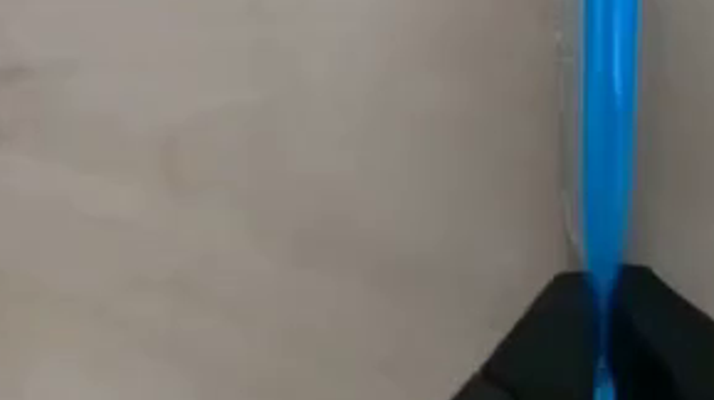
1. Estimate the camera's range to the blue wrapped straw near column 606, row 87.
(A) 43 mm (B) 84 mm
(B) 84 mm
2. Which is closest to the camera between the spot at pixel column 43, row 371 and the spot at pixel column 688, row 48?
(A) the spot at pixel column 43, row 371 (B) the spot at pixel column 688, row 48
(B) the spot at pixel column 688, row 48
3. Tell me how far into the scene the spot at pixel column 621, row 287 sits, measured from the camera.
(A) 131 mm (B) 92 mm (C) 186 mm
(B) 92 mm
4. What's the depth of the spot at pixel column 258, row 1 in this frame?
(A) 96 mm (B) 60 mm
(A) 96 mm
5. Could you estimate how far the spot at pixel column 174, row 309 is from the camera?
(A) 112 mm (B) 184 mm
(A) 112 mm
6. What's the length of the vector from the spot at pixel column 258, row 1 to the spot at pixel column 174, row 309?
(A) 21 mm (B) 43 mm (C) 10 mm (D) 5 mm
(B) 43 mm
